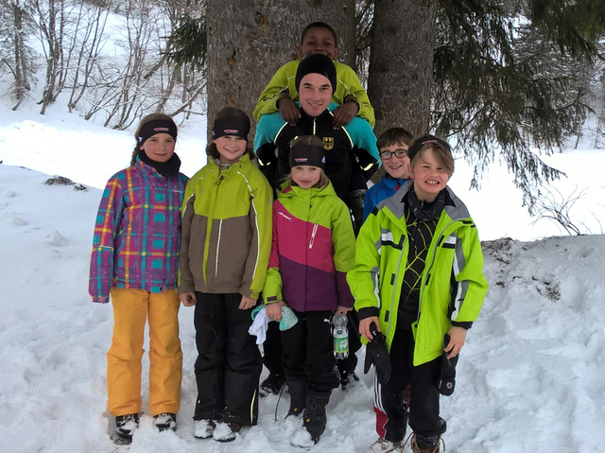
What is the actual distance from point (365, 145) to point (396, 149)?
9.6 inches

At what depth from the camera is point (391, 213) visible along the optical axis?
242 centimetres

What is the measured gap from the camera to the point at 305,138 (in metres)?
2.84

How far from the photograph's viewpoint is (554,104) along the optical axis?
6449mm

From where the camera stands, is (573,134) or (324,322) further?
(573,134)

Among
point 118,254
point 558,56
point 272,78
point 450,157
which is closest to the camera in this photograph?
point 450,157

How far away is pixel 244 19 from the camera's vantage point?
149 inches

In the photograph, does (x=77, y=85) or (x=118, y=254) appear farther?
(x=77, y=85)

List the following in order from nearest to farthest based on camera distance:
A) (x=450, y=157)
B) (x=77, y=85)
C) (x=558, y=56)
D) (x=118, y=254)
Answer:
1. (x=450, y=157)
2. (x=118, y=254)
3. (x=558, y=56)
4. (x=77, y=85)

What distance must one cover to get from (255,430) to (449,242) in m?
1.65

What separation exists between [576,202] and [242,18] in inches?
651

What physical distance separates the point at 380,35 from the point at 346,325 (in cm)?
306

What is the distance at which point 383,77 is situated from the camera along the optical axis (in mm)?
4680

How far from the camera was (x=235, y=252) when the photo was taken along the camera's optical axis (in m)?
2.83

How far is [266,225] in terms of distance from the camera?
112 inches

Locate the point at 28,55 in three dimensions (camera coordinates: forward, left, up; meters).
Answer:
(23.06, 13.15, 8.22)

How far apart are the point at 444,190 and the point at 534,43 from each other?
512cm

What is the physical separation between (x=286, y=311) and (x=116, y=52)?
29.1 metres

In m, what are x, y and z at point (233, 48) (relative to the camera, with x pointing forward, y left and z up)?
(3.85, 0.56, 1.43)

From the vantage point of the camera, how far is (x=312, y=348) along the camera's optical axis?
2.92m

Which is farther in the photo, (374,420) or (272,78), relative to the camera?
(272,78)

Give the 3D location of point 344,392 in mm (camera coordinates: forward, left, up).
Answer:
(3295, -289, -1136)

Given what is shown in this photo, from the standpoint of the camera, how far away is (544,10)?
15.7 ft
